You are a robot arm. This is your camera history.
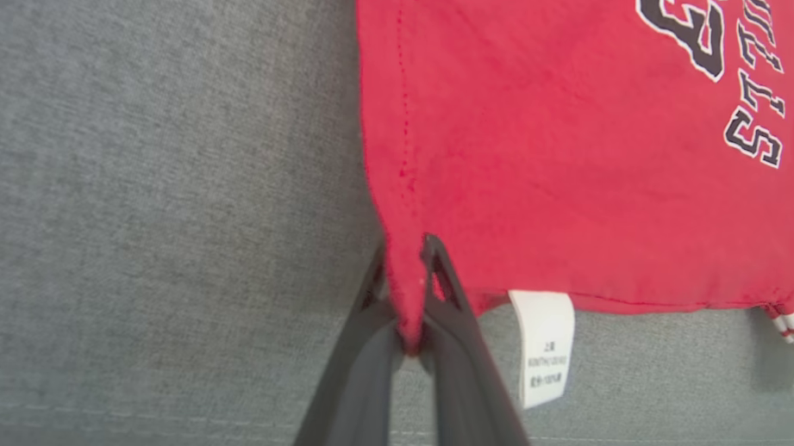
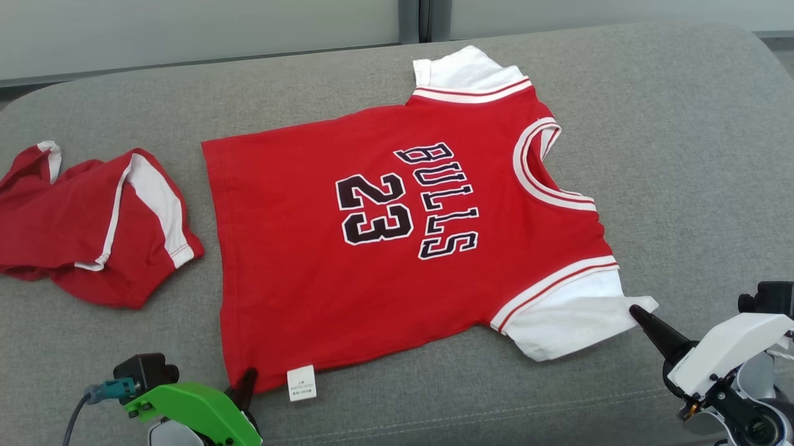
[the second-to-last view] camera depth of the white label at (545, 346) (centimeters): 12.1
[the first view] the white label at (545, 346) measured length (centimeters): 3.2
